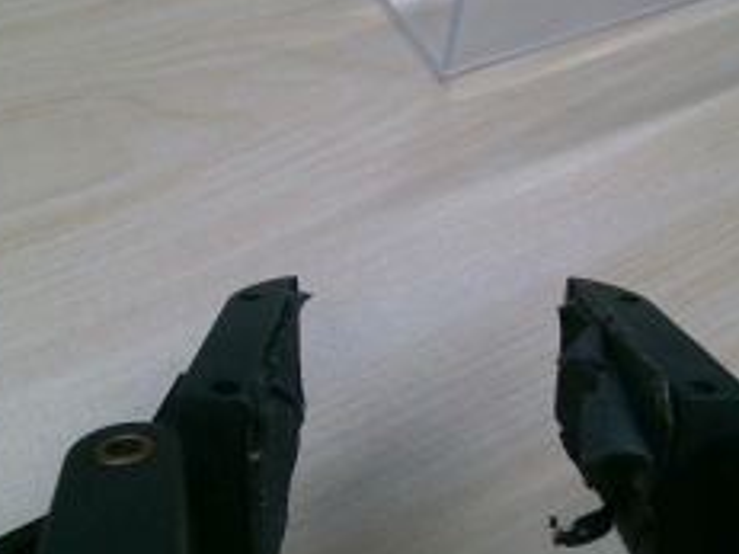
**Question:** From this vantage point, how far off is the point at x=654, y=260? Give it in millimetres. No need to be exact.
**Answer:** 156 mm

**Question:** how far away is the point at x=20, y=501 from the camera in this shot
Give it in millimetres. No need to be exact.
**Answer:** 122 mm

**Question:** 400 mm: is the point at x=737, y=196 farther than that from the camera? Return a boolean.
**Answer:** False

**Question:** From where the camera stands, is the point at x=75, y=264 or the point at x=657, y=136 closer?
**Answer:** The point at x=75, y=264

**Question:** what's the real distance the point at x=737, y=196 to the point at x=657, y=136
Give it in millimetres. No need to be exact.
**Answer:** 25 mm

